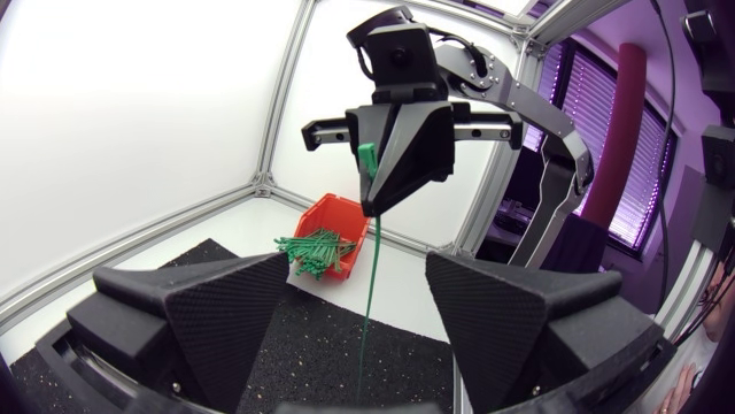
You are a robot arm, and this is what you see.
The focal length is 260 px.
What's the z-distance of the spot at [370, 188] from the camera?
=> 11.6 centimeters
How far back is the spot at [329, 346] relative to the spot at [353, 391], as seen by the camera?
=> 7.5 centimeters
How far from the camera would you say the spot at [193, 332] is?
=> 3.9 centimeters
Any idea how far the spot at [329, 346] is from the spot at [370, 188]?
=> 37.4 centimeters
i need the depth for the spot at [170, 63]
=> 38.5 centimeters
